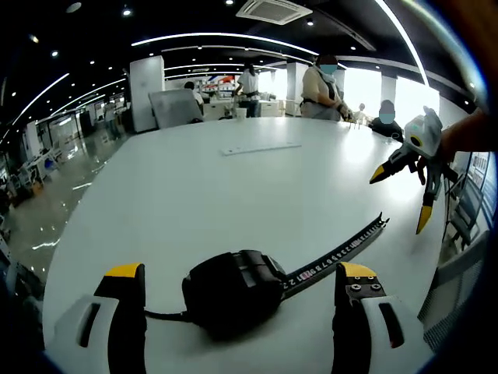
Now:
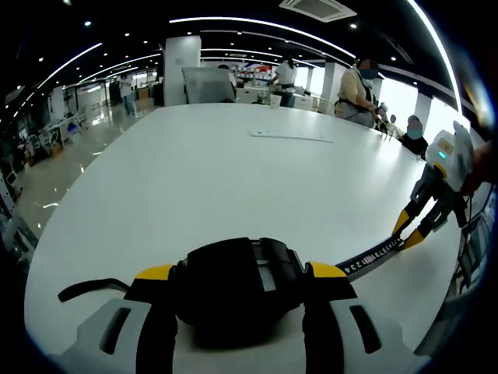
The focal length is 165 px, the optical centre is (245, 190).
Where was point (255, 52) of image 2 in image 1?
[217, 64]
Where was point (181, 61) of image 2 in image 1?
[146, 83]
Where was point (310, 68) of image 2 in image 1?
[273, 72]
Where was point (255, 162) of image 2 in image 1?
[233, 180]
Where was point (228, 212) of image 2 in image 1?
[217, 230]
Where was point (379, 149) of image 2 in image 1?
[349, 142]
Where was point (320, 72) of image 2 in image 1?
[283, 74]
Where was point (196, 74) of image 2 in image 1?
[162, 97]
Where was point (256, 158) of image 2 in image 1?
[233, 176]
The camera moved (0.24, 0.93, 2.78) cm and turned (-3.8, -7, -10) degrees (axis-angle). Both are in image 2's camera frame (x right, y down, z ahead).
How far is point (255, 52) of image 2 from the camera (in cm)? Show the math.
In image 1: (217, 64)
Lens distortion: too large to triangulate
Depth by eye ≈ 454.2 cm
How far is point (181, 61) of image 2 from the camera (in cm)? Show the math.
In image 1: (146, 83)
Lens distortion: too large to triangulate
Depth by eye ≈ 252.6 cm
